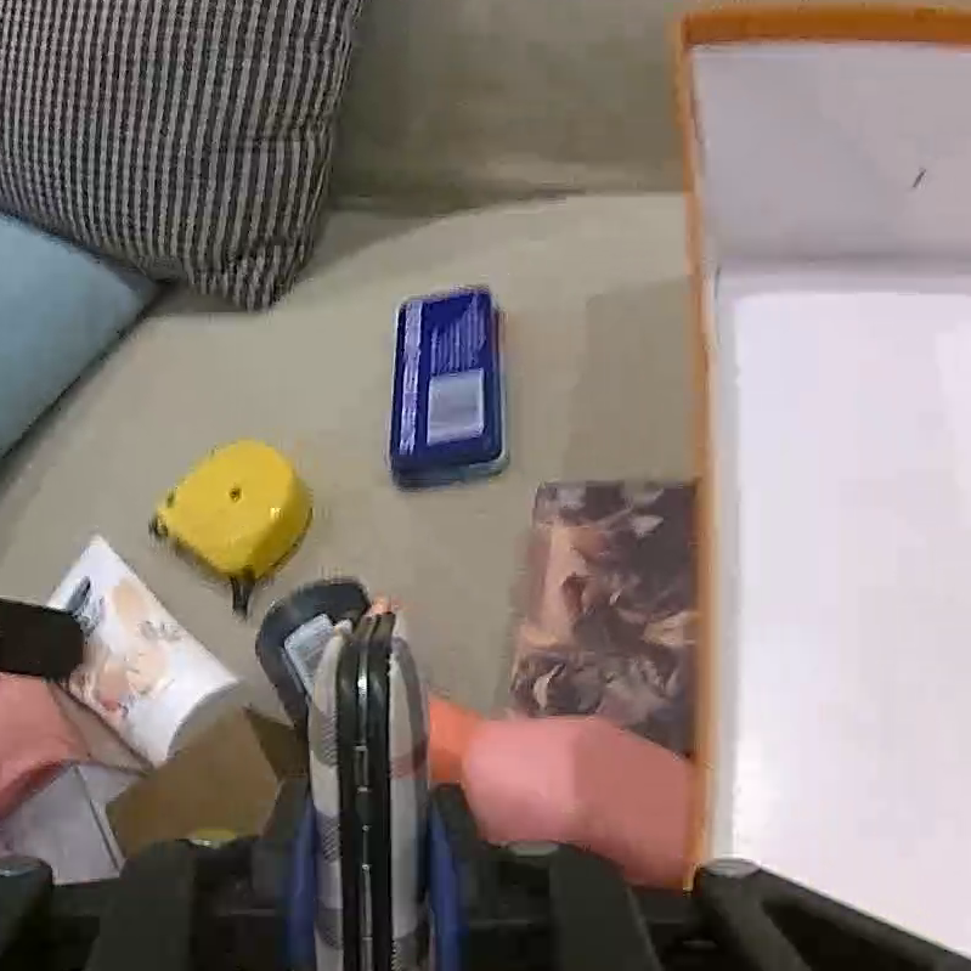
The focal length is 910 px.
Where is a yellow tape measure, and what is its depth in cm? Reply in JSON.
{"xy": [237, 506], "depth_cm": 31.8}
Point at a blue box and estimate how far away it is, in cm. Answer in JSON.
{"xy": [447, 384], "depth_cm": 31.8}
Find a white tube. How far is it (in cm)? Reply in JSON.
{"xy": [150, 664], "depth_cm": 28.6}
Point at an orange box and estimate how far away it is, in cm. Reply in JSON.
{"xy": [940, 123], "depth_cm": 24.0}
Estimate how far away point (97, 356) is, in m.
0.43
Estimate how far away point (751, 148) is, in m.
0.27
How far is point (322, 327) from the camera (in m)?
0.39
